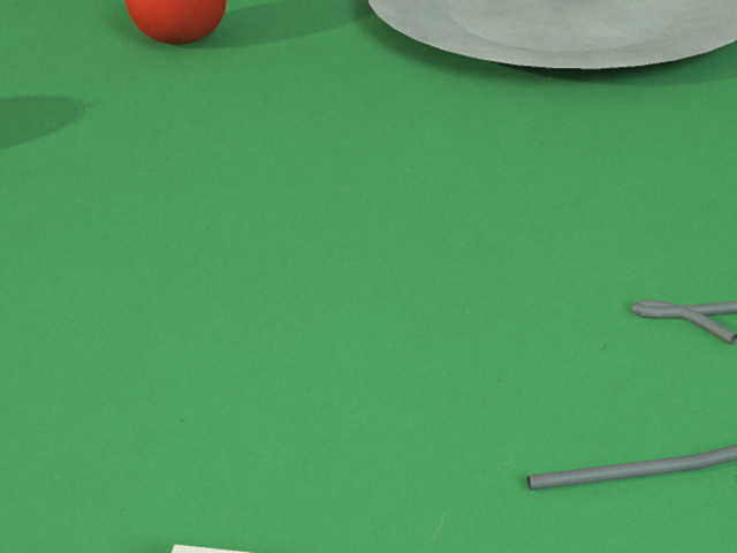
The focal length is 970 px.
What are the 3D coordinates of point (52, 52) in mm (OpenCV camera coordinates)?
(-206, -146, 634)

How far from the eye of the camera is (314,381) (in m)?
0.372

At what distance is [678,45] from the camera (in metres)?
0.580

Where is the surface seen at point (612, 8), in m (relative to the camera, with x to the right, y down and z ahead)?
(0.164, -0.180, 0.653)

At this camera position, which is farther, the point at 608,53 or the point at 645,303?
the point at 608,53

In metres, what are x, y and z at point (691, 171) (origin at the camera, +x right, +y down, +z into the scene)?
(0.163, -0.053, 0.489)

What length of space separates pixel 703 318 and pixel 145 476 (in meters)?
0.223

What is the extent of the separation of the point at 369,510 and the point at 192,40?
15.64 inches

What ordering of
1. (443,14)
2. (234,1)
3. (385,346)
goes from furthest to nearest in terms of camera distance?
(234,1)
(443,14)
(385,346)

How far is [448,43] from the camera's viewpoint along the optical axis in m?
0.588

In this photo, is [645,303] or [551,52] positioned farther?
[551,52]

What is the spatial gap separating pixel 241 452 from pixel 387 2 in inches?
15.34

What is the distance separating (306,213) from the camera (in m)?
0.468

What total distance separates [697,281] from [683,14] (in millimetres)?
290

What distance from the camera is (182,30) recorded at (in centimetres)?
61.0

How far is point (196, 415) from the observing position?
360mm

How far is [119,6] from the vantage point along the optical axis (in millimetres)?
696

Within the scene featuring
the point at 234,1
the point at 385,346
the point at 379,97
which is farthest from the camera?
the point at 234,1

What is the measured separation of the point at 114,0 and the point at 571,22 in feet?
1.074

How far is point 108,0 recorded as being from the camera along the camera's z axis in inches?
27.80

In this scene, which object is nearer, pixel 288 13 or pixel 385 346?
pixel 385 346

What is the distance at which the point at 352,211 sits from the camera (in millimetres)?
468

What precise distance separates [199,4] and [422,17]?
143 mm
